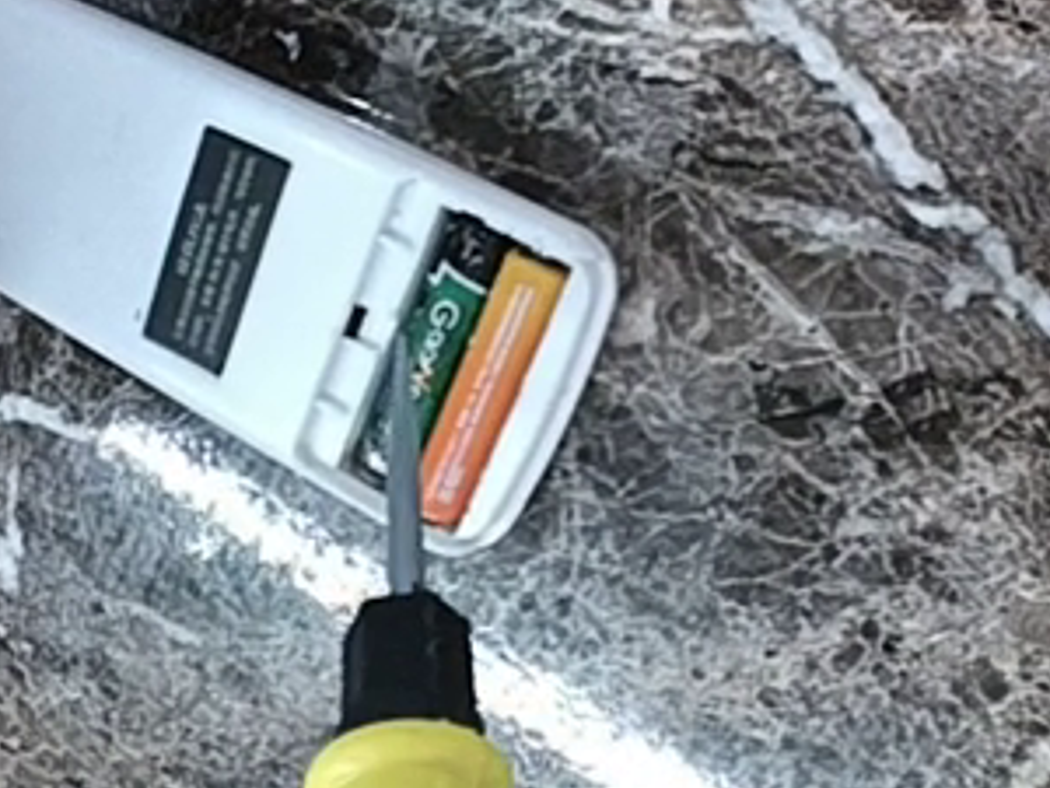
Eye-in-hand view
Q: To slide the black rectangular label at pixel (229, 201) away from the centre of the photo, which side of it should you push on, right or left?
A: Right.
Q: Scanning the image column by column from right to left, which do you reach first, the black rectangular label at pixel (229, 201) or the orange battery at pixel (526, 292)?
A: The orange battery.
